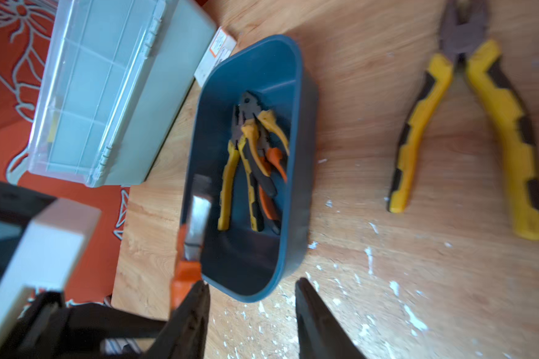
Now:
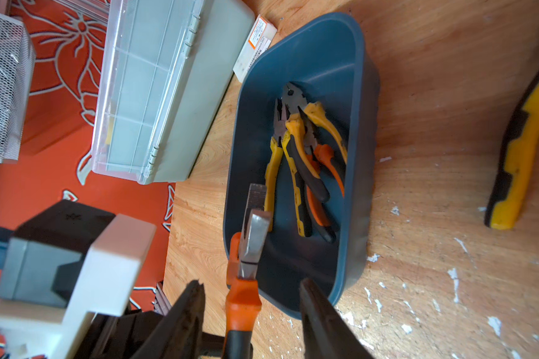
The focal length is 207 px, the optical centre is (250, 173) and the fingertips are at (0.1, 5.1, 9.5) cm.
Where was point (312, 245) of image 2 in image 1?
[264, 239]
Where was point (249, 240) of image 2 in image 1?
[192, 222]
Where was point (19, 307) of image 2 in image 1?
out of view
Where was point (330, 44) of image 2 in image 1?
[279, 61]
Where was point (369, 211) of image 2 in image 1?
[309, 205]
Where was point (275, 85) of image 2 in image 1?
[234, 93]
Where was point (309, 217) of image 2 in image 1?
[261, 213]
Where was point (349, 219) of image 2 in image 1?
[289, 209]
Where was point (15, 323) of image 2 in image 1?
out of view
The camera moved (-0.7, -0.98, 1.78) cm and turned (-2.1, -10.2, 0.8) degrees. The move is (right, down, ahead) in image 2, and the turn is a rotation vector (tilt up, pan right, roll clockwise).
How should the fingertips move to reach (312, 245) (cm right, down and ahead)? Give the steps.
In image 1: (264, 239)
Lens distortion: small
Without the rotation = (264, 239) rotated by (2.1, 10.2, -0.8) degrees = (302, 232)
Shift in y = 232 - 245 = -13 px
Pixels from centre = 232 - 173 = 59 px
Depth = (focal length * move down - pixels from centre * move ahead) / shift = (207 * (-0.98) - 59 * 1.78) / (-13) = (-202.86 - 105.02) / (-13) = -307.88 / (-13) = 23.7 cm
Right of the camera: about 7.1 cm
Down from the camera: about 7.8 cm
From the fingertips = (right, down, depth) - fingertips = (7.1, 7.8, 23.7) - (0.1, 5.1, 9.5) = (7.0, 2.7, 14.2) cm
Would closing now pinch that exact spot? no
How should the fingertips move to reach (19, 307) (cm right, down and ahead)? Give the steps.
In image 1: out of view, so can't triangulate
Depth by eye: about 9.0 cm
Right of the camera: about -10.1 cm
Down from the camera: about 5.5 cm
From the fingertips = (right, down, depth) - fingertips = (-10.1, 5.5, 9.0) - (0.1, 5.1, 9.5) = (-10.2, 0.4, -0.5) cm
Would closing now pinch that exact spot? no
